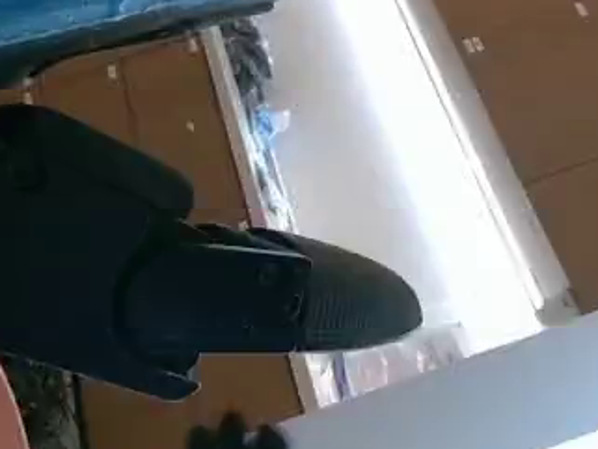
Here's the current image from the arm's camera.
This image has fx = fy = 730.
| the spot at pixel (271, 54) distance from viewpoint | 2393mm |
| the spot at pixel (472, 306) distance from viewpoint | 1982mm |
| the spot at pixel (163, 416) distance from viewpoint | 1773mm |
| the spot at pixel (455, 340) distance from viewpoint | 1961mm |
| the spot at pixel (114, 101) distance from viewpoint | 2159mm |
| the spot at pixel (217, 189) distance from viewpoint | 2009mm |
